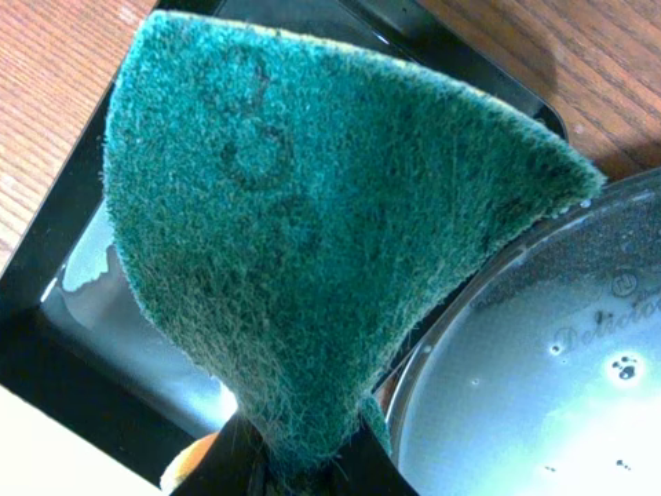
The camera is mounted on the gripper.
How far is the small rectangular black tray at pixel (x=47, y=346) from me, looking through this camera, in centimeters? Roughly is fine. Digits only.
26
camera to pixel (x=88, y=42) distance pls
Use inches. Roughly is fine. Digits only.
9
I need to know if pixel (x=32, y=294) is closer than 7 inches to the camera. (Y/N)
N
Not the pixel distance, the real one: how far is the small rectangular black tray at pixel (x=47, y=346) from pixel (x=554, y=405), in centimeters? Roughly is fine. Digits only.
30
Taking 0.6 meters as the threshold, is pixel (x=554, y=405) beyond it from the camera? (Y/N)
N
